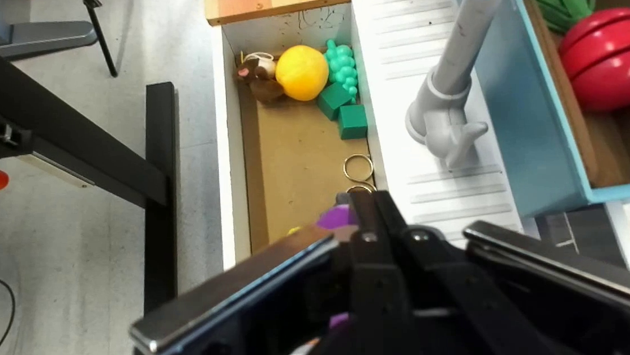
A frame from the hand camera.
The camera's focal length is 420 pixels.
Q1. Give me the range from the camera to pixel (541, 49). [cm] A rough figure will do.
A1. Pixel (541, 49) sits about 28 centimeters away.

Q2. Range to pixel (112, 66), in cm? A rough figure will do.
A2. The camera is 124 centimeters from pixel (112, 66).

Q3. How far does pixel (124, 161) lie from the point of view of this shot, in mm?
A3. The depth is 790 millimeters.

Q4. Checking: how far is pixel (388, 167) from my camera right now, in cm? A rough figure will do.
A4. About 40 centimeters from the camera.

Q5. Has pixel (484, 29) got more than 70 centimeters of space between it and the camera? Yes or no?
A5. No

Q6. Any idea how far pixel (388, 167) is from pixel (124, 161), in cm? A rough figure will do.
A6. I get 58 centimeters.

